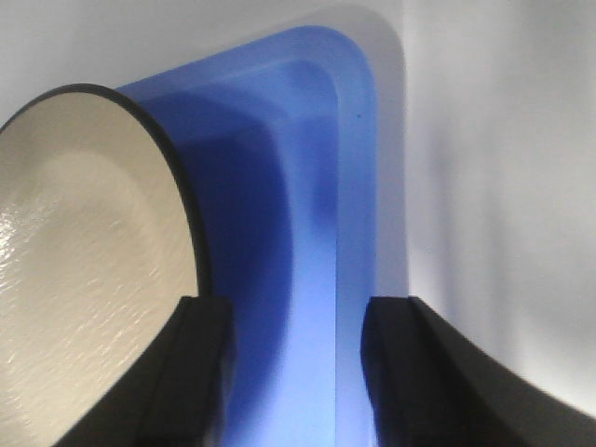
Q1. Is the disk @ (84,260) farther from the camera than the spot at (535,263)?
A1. yes

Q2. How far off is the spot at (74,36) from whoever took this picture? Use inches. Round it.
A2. 12 inches

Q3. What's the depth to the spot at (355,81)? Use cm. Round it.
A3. 18 centimetres

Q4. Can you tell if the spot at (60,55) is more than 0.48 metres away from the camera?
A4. no

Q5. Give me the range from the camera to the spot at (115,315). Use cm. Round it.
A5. 22 centimetres

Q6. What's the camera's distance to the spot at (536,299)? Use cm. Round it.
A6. 16 centimetres

